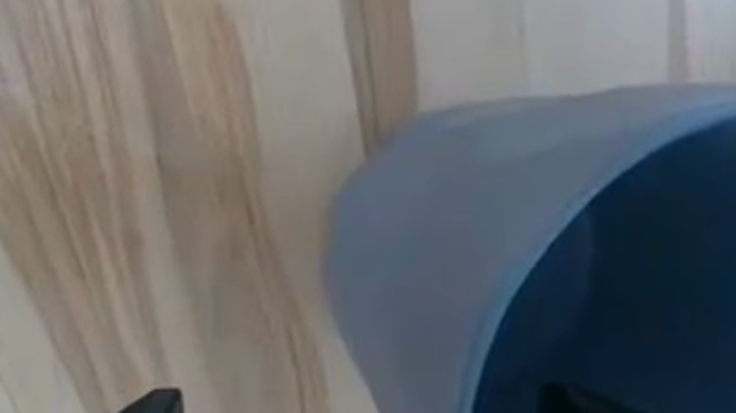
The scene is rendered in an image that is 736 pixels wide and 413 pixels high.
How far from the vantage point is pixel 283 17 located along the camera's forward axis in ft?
0.579

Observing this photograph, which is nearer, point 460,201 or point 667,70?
point 460,201

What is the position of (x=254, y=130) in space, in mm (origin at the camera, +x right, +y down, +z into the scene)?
(-27, -17, 179)

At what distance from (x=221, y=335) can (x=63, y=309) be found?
38 millimetres

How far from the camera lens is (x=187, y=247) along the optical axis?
0.178 m

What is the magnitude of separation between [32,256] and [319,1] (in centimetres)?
8.6

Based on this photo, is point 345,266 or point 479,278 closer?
point 479,278

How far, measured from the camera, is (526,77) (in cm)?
19.8

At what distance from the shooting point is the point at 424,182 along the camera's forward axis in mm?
144

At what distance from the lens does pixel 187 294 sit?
18.0 centimetres

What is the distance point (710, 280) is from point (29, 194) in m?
0.146

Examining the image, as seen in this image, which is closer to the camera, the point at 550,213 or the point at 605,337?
the point at 550,213

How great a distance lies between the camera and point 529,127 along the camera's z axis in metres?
0.132

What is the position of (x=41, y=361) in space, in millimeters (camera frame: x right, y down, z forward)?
(-77, 36, 172)

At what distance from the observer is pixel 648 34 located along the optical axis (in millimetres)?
207

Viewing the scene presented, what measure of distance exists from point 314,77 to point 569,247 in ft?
0.246

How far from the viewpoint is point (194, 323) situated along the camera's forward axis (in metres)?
0.182

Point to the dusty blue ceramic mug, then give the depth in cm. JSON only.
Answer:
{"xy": [684, 347], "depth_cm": 17.1}
